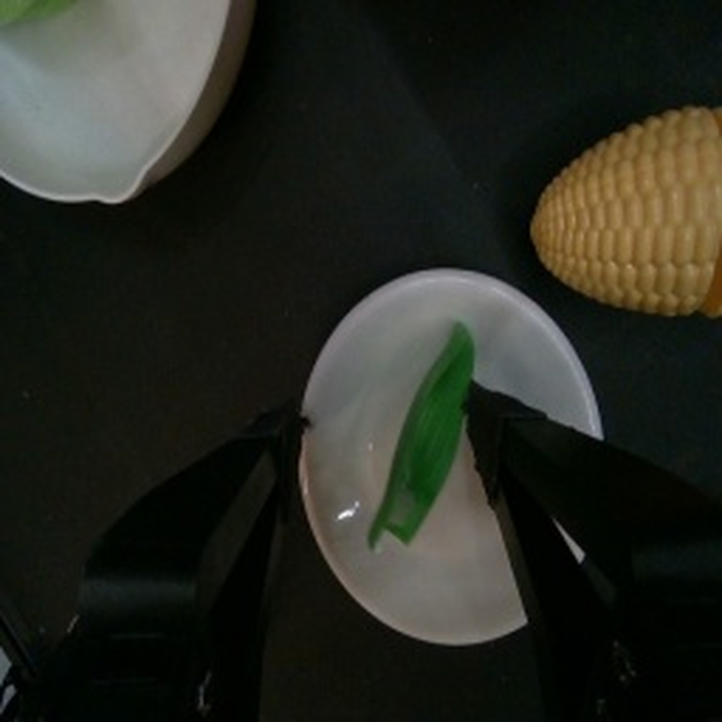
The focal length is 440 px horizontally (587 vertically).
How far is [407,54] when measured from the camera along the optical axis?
0.474 ft

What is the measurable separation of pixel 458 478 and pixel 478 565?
0.025 m

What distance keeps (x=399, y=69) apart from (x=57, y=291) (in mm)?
150

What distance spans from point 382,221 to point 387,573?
0.094 meters

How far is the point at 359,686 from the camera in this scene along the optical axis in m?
0.179

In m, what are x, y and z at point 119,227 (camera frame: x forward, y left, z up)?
(0.171, 0.095, 0.038)

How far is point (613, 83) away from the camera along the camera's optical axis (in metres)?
0.135

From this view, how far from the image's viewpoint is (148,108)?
15.9cm

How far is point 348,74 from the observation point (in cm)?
14.9

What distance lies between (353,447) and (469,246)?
2.58 inches

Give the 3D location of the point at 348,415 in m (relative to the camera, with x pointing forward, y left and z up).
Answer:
(0.156, 0.005, -0.015)

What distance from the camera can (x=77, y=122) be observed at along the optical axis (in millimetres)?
160

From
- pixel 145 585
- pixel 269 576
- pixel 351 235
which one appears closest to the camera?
pixel 145 585

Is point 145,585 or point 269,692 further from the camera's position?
point 269,692

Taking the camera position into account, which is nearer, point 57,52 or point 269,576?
point 269,576

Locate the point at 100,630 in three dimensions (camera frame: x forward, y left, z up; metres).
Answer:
(0.070, 0.042, -0.032)

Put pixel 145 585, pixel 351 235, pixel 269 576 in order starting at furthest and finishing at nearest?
pixel 351 235
pixel 269 576
pixel 145 585

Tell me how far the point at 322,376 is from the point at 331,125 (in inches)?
2.54

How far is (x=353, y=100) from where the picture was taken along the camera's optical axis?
5.88 inches

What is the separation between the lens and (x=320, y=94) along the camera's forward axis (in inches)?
5.95

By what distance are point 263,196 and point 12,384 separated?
13.1 centimetres

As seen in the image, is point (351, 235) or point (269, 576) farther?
point (351, 235)

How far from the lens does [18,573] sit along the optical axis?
7.95 inches
